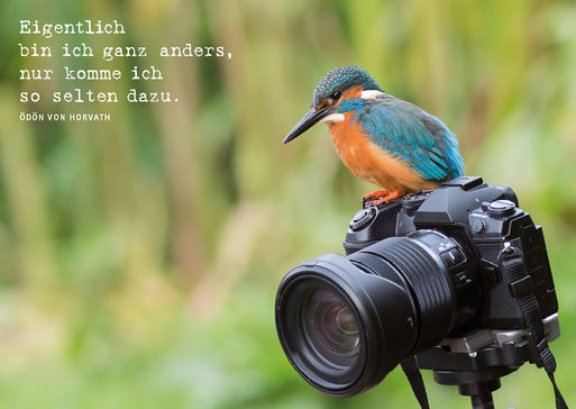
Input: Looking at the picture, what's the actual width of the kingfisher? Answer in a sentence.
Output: To grasp the kingfisher, the gripper must open about 5.4 centimetres.
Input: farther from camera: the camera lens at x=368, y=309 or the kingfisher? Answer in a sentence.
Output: Comparing how far the camera lens at x=368, y=309 and the kingfisher are from the camera, the farther is the kingfisher.
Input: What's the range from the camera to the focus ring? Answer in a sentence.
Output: In camera coordinates, the focus ring has a depth of 70.6 centimetres.
